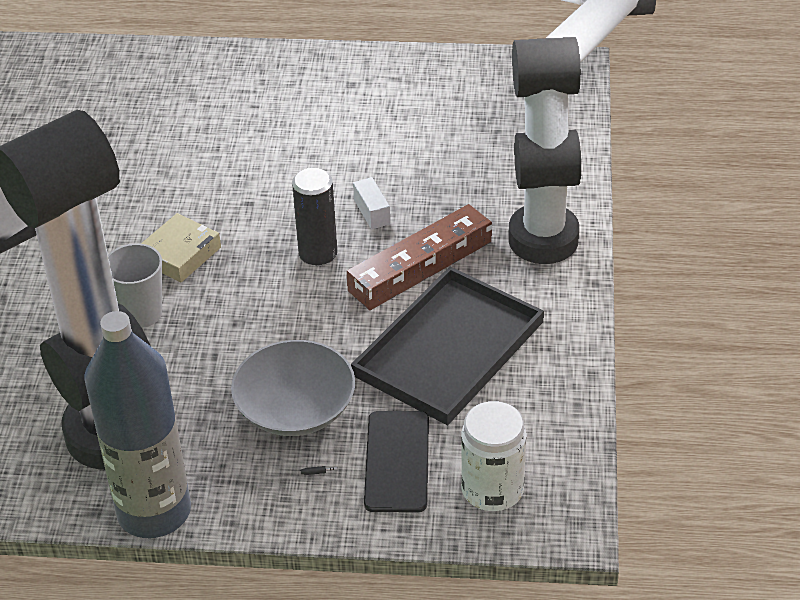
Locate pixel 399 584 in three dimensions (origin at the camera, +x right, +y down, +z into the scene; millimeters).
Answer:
(-1, 493, 2853)

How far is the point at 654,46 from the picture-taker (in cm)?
396.0

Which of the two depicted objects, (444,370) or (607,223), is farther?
(607,223)

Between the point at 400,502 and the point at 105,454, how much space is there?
1.139 feet

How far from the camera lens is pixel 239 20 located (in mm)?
4082

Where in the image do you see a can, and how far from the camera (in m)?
(315,216), 2.155 m

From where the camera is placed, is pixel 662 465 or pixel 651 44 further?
pixel 651 44

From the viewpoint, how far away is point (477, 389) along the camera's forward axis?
80.43 inches

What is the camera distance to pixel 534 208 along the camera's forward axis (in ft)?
7.126

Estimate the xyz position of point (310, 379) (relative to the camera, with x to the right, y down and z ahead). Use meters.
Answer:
(-0.112, 0.100, 2.060)

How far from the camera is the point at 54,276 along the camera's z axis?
1.789 m

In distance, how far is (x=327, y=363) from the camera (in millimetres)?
2052

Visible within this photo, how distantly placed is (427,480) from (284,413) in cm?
20.8

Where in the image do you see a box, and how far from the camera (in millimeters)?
[371, 203], 2259 millimeters

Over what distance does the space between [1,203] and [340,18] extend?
2384 millimetres

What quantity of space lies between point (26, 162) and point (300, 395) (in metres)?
0.528

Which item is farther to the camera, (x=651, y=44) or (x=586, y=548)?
(x=651, y=44)

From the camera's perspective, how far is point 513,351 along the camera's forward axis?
6.858 ft

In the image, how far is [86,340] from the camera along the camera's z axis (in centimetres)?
185.0
